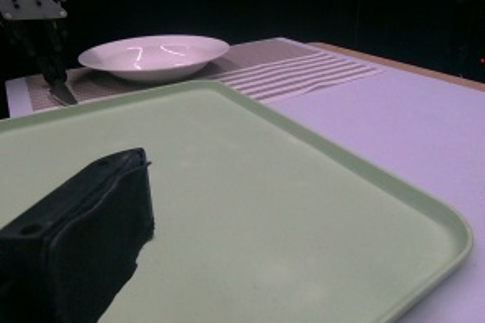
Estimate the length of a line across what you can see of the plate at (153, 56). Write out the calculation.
Physical size ≈ 19.3 cm
Edges: (79, 58), (217, 58)
Apparent size = 217 − 79 = 138 px
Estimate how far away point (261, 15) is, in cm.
95.1
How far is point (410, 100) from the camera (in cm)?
44.2
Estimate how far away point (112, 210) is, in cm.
7.2
